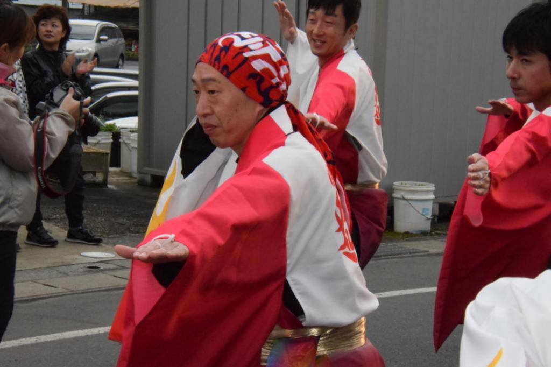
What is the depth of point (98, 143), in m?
18.987
